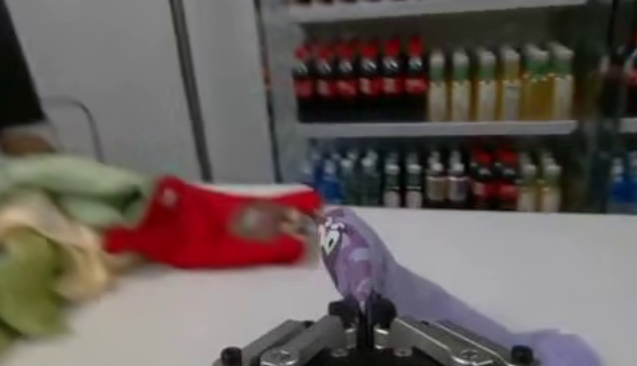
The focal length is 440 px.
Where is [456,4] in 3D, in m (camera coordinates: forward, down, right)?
(1.249, -0.503, 0.390)

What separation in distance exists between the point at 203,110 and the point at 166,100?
0.19m

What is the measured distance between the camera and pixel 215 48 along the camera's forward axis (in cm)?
208.4

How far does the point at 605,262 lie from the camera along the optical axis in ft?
1.63

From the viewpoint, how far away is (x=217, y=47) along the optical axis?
81.89 inches

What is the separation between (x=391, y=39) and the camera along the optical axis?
1490 mm

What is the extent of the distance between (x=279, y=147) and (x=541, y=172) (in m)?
0.84

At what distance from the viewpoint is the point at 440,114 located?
136.4cm

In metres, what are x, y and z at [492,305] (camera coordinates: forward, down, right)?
(0.450, 0.128, 0.183)

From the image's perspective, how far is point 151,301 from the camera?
510 mm

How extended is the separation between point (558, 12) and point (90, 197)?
1.51m

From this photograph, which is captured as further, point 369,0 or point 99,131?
point 99,131

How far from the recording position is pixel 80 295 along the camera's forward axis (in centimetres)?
51.5

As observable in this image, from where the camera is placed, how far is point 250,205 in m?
0.68

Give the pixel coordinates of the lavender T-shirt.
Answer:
[362,259]

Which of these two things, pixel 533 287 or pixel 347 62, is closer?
pixel 533 287

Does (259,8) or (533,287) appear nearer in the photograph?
(533,287)

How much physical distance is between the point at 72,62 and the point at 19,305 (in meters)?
2.13
